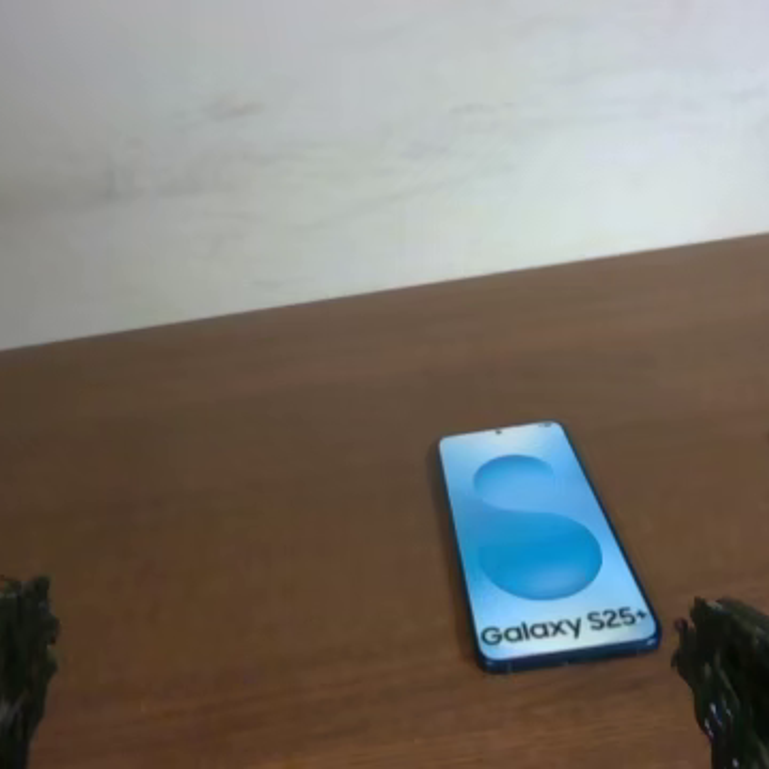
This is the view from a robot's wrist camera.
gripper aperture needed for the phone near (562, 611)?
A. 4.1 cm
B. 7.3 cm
B. 7.3 cm
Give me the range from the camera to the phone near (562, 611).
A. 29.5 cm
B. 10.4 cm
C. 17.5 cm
A. 29.5 cm
